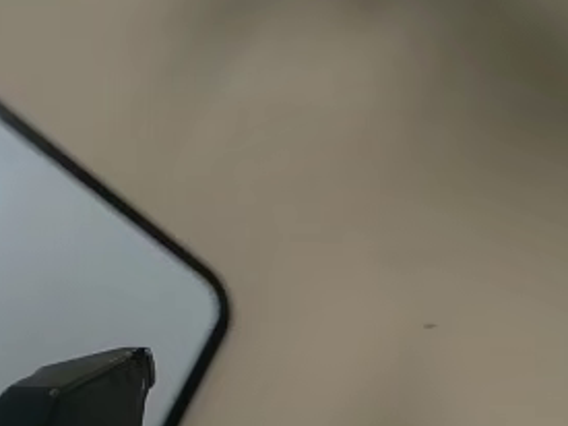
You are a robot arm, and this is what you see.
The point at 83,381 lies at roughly 8.3 centimeters from the camera.
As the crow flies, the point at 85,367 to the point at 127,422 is 0.8 centimeters.
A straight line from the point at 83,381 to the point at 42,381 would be 0.4 centimeters long.
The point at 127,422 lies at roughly 9.7 centimeters from the camera.
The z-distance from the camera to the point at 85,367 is 9.5 centimeters.
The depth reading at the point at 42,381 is 8.2 centimeters.
